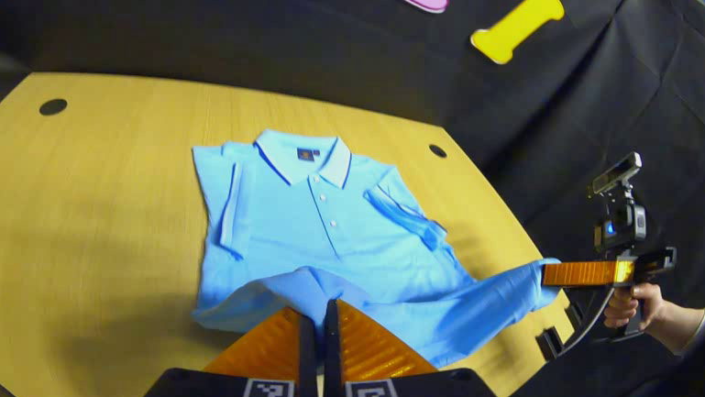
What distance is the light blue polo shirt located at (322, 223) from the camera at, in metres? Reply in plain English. The light blue polo shirt located at (322, 223) has a depth from the camera of 0.387 metres.
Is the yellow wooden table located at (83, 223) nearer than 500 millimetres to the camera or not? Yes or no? yes
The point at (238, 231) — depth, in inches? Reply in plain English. Relative to the camera, the point at (238, 231) sits at a depth of 11.9 inches.
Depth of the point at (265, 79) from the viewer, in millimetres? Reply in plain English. Relative to the camera, the point at (265, 79) sits at a depth of 509 millimetres.
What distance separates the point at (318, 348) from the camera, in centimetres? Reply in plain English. The range from the camera to the point at (318, 348) is 10.4 centimetres.
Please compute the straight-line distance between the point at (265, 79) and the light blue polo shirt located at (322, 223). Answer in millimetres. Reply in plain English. The point at (265, 79) and the light blue polo shirt located at (322, 223) are 349 millimetres apart.
